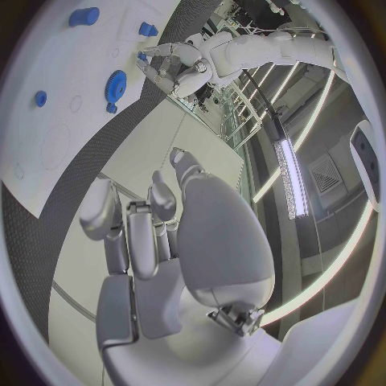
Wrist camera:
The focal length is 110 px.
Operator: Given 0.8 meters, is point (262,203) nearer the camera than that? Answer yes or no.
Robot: no
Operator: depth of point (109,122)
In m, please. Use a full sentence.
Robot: Point (109,122) sits 0.214 meters from the camera.
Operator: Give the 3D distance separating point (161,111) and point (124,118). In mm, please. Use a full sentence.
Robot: The 3D distance between point (161,111) and point (124,118) comes to 594 millimeters.
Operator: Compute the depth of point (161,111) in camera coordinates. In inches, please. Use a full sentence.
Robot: In camera coordinates, point (161,111) has a depth of 30.2 inches.
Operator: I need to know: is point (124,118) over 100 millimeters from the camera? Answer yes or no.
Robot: yes
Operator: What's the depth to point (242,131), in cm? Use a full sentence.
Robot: Relative to the camera, point (242,131) sits at a depth of 198.1 centimeters.
